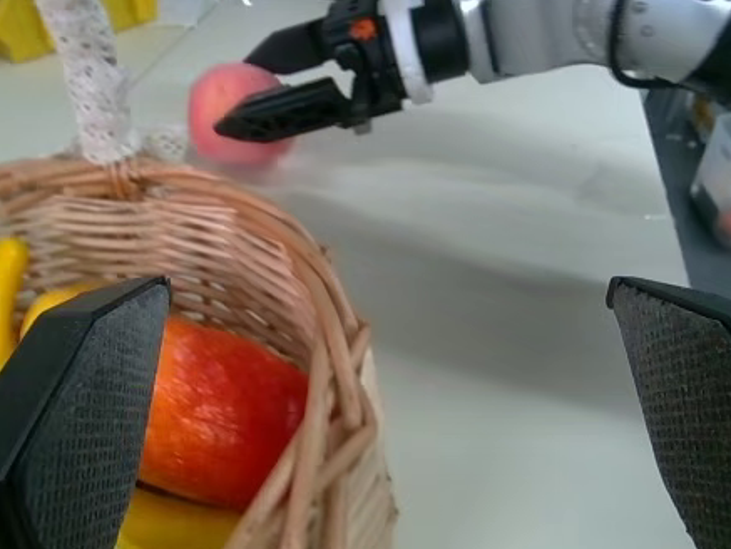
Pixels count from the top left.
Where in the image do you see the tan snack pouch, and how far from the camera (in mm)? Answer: I can't tell, because I don't see any tan snack pouch.
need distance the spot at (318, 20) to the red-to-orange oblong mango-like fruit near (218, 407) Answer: About 247mm
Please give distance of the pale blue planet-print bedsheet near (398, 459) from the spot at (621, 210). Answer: No pale blue planet-print bedsheet in view, so I can't say.
